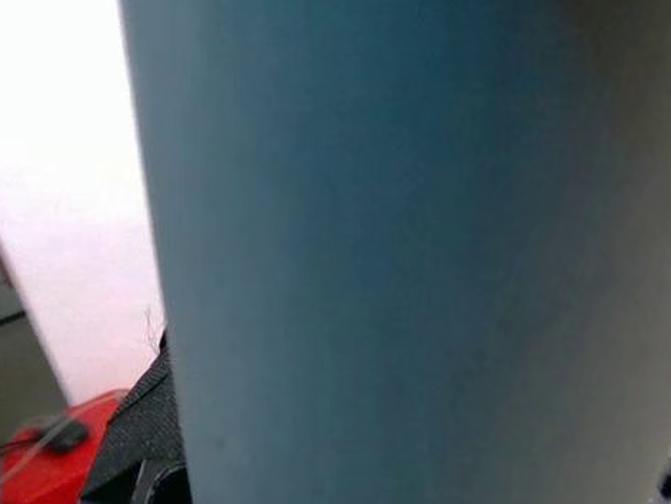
1. what depth is the spot at pixel [184, 174] at
a) 1.1 inches b) 3.5 inches c) 1.9 inches
c)
2. Is the gap between the camera and the spot at pixel [514, 3] smaller than 0.8 inches?
a) No b) Yes
a)
3. Could you estimate how far the spot at pixel [130, 441] is from the camera?
a) 4.7 inches b) 2.7 inches
b)
4. distance camera the spot at pixel [643, 117]
a) 1.6 inches b) 0.9 inches c) 0.5 inches
a)
5. How far back from the lens is the spot at pixel [267, 200]?
a) 1.8 inches b) 0.9 inches
a)
6. Tell me how far into the scene the spot at pixel [384, 277] sits, measured from the camera.
a) 0.9 inches b) 3.6 inches c) 1.8 inches
c)
